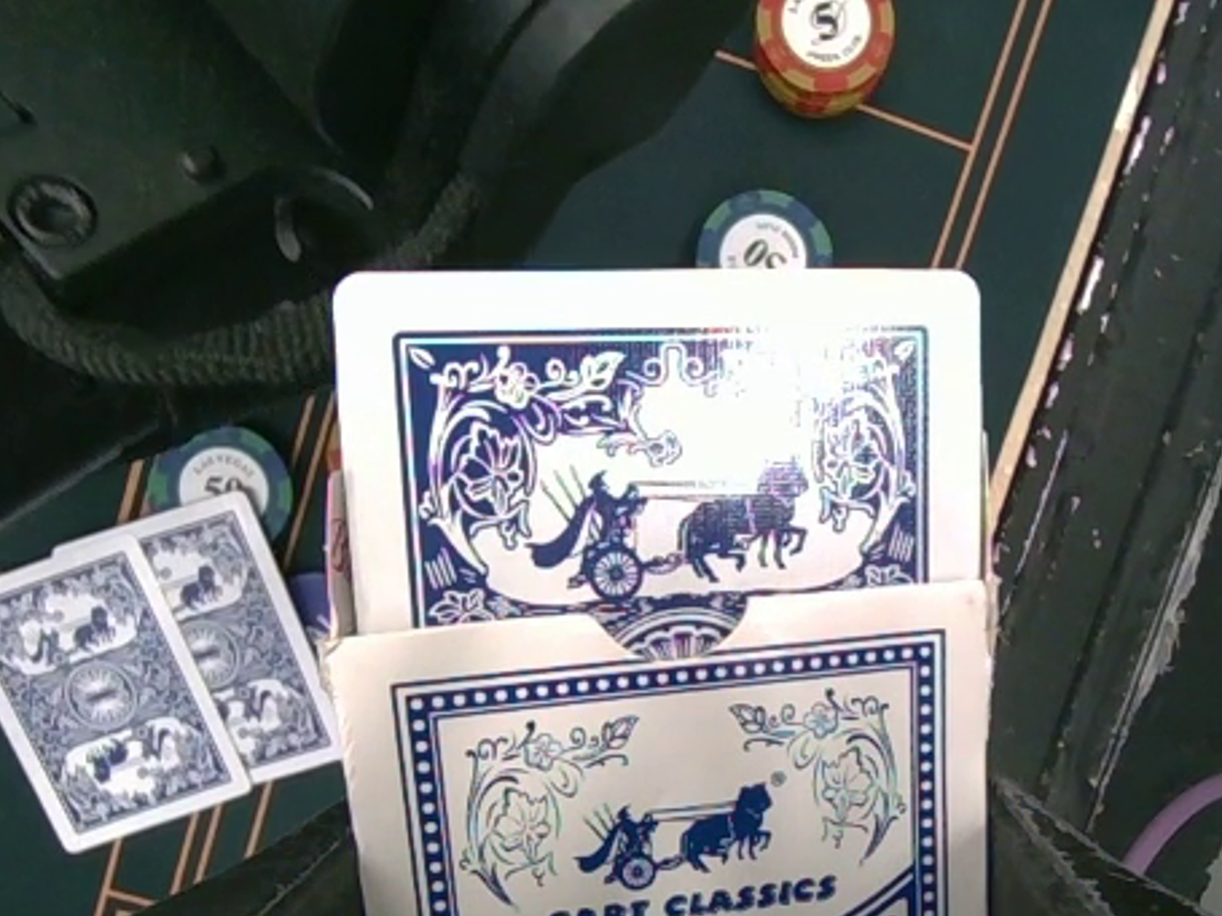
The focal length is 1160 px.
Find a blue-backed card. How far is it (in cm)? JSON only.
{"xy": [71, 640], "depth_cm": 34.6}
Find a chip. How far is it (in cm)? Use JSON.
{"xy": [766, 229], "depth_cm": 34.4}
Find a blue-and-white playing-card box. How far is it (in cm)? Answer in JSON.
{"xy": [672, 839], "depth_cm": 11.4}
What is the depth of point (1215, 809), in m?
0.391
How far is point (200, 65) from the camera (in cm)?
12.4
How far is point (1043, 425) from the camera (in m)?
0.373
